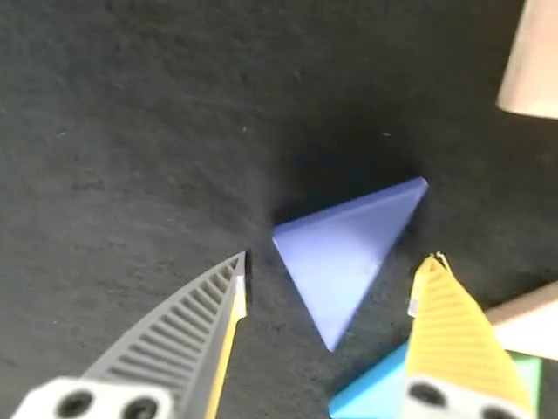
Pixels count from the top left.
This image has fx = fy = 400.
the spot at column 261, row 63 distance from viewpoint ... 0.107 m
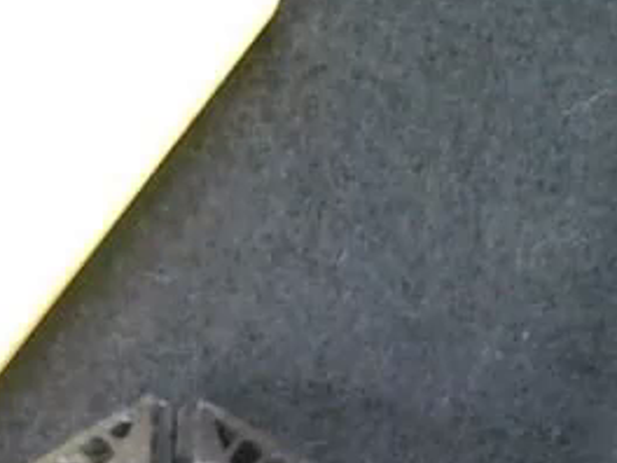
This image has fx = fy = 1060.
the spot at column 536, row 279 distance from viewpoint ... 0.158 m
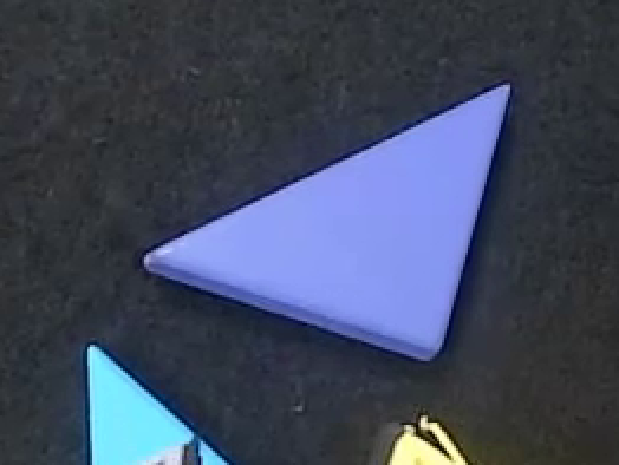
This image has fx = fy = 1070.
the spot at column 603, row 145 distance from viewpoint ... 0.187 m
